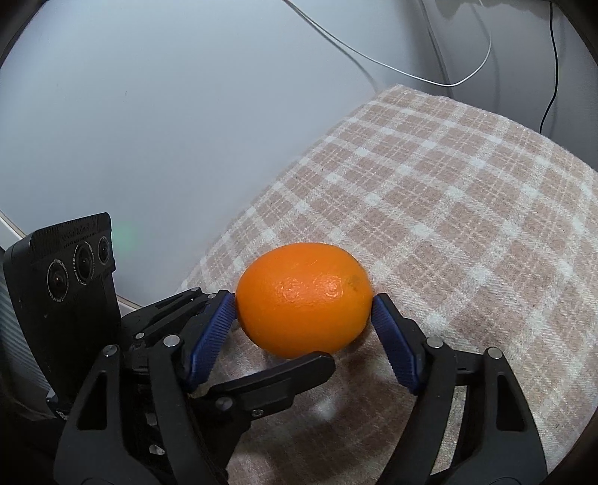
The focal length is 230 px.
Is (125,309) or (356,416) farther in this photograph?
(125,309)

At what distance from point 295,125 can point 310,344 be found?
0.713 feet

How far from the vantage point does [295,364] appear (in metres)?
0.078

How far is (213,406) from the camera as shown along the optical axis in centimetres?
6.0

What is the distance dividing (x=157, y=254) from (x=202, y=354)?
0.203 m

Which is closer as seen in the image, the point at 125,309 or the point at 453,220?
the point at 453,220

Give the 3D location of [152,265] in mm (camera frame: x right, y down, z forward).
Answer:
(-173, 34, 228)

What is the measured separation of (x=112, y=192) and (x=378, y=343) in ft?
0.842

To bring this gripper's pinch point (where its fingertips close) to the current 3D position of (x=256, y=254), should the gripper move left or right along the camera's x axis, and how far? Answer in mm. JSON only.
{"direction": "left", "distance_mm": 38}

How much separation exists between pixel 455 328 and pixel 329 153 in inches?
7.42

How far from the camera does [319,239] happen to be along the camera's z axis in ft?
0.558

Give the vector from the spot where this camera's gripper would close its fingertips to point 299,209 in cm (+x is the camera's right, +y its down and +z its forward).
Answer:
(-0.2, -5.9, 6.9)

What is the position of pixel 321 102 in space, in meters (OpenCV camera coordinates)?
(0.024, -0.151, 0.230)

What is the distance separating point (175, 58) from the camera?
13.6cm

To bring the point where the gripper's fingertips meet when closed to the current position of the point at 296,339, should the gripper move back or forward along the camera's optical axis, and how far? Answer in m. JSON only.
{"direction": "back", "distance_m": 0.035}

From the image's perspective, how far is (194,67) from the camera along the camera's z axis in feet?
0.494

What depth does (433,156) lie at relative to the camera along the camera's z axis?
0.152 meters

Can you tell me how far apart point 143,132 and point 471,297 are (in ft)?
0.899

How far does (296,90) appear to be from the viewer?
210mm

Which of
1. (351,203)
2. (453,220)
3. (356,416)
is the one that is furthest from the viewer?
(351,203)

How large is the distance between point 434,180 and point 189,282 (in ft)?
0.824

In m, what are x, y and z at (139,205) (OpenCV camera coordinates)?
(-0.163, -0.031, 0.191)

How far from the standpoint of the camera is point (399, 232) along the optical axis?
138 mm

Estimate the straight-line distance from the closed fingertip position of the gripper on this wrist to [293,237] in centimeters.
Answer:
6.5

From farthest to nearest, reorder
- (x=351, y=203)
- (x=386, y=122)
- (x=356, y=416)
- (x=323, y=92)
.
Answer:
(x=323, y=92)
(x=386, y=122)
(x=351, y=203)
(x=356, y=416)

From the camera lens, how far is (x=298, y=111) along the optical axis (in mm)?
225

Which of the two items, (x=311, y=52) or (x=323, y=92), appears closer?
(x=311, y=52)
